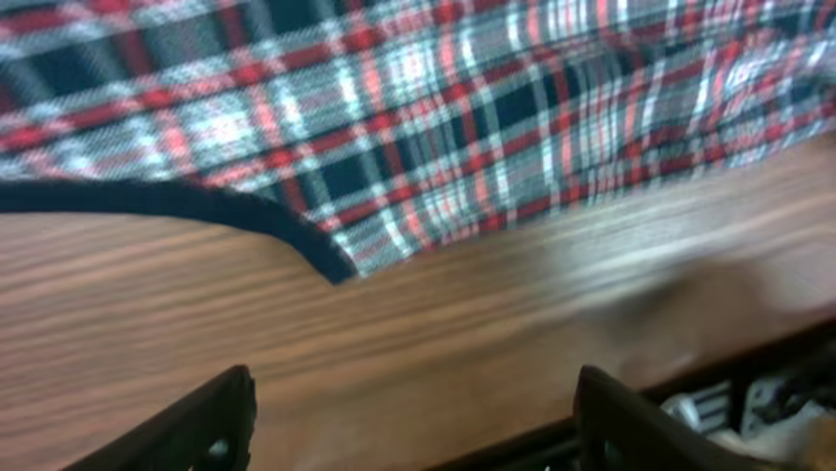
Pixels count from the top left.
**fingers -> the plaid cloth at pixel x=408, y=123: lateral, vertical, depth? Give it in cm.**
0.4 left, 3.2 up, 13.0 forward

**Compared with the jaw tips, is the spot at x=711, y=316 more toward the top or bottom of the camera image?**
top

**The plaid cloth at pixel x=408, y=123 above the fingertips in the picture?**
yes

